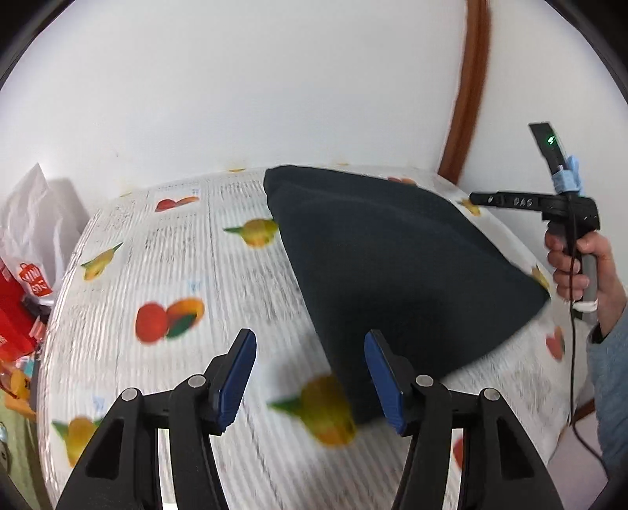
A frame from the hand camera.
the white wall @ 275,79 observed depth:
35.8 cm
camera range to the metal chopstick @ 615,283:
metal chopstick not visible
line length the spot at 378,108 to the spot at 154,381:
65.6 cm
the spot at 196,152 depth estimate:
41.0 cm
